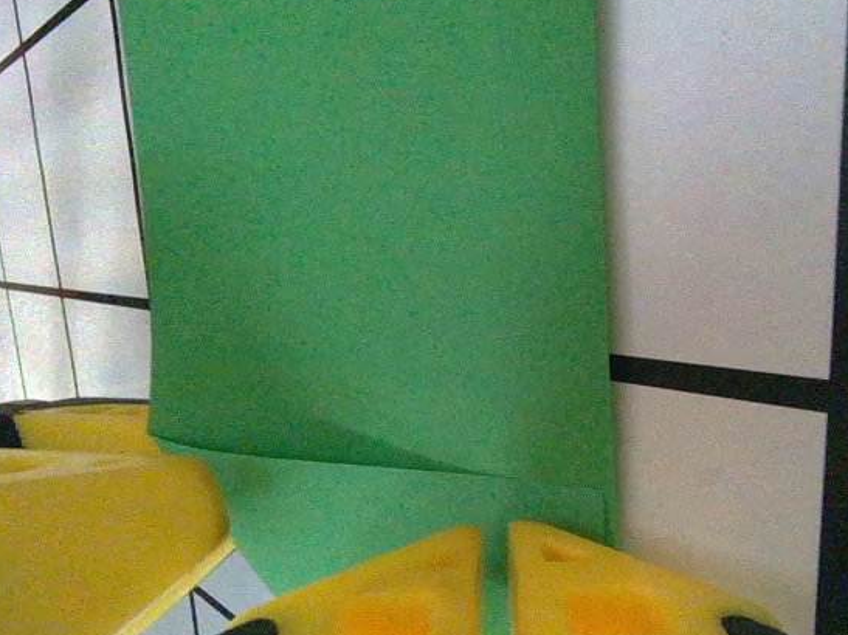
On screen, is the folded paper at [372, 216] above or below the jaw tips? above
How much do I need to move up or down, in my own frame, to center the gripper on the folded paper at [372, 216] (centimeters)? 4.2 centimeters up
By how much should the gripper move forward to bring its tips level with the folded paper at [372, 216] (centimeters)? 3.7 centimeters
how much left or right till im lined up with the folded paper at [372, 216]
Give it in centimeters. 2.1 centimeters to the left
